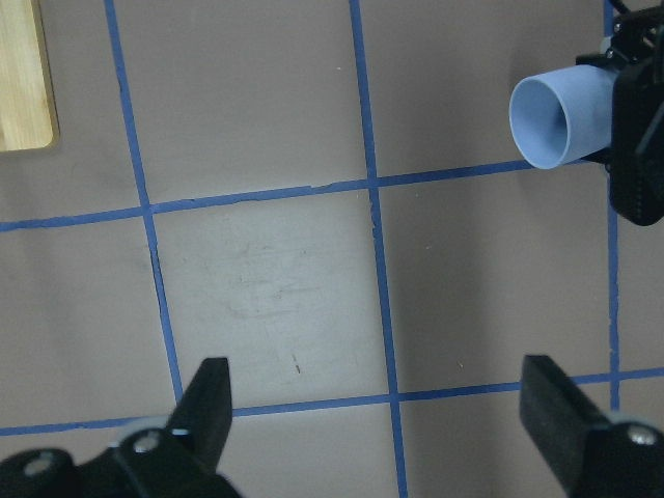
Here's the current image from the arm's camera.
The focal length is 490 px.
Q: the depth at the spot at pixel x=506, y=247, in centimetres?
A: 50.6 cm.
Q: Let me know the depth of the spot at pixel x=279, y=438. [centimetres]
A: 55.2 cm.
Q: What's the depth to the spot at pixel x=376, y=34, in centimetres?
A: 47.1 cm.
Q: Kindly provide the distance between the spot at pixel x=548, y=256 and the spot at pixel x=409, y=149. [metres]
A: 0.184 m.
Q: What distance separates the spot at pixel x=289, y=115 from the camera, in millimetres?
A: 487 mm.
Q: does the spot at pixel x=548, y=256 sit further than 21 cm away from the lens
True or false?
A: True.
